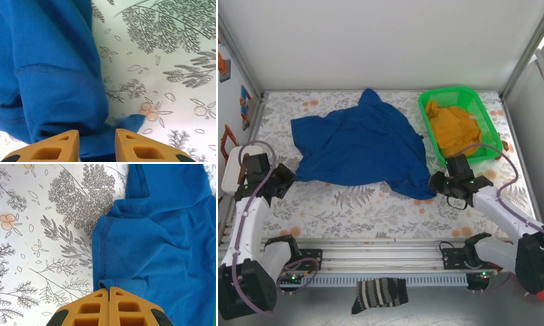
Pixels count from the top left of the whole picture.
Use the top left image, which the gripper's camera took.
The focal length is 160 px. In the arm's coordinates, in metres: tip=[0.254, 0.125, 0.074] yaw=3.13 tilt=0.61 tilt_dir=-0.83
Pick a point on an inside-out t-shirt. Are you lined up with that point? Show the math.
Inside-out t-shirt: at (47, 64)
Where the gripper would land if it went straight down: (125, 114)
Error right in the image ≈ -0.043 m
Error up in the image ≈ 0.046 m
Image right, in the arm's axes = (cos(yaw), sin(yaw)) = (cos(3.13), sin(3.13)) = (-1.000, 0.012)
Image up, in the arm's axes = (-sin(yaw), cos(yaw)) = (-0.012, -1.000)
Move = error right × image right + error up × image up = -0.043 × (-1.000, 0.012) + 0.046 × (-0.012, -1.000) = (0.042, -0.047) m
Target = tip + move = (0.254, 0.125) + (0.042, -0.047) = (0.296, 0.078) m
Distance to move = √(0.042² + (-0.047)²) = 0.063 m
Lined up (within 0.02 m)? 0.063 ≥ 0.02, so no
